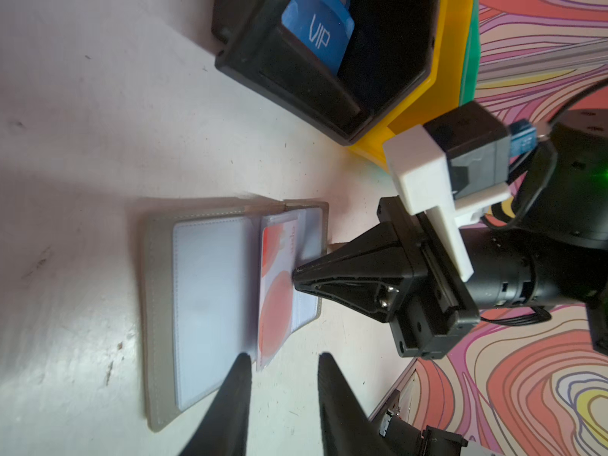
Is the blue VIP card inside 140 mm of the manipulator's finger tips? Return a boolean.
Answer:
false
